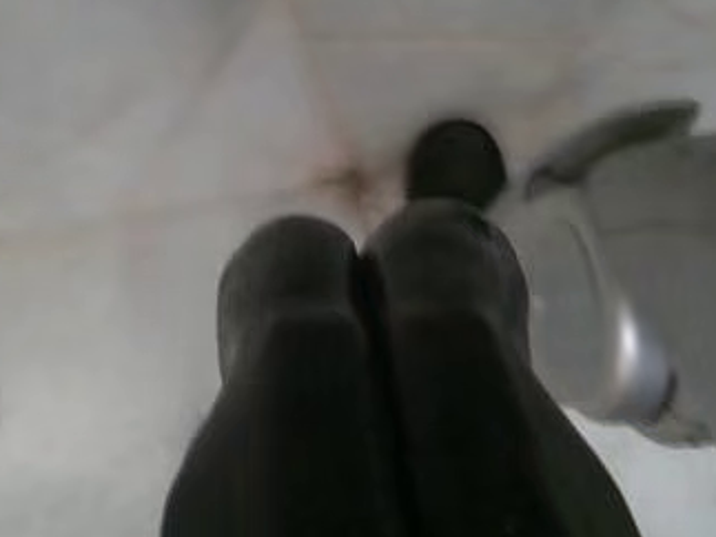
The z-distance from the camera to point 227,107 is 587 mm.
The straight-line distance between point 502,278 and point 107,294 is 557 mm.
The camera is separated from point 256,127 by 590 mm.
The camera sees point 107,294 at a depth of 611 mm.
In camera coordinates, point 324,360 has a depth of 69 mm.
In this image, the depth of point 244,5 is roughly 575 mm.
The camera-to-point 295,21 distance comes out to 578 mm.
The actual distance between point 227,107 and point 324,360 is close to 537 mm.
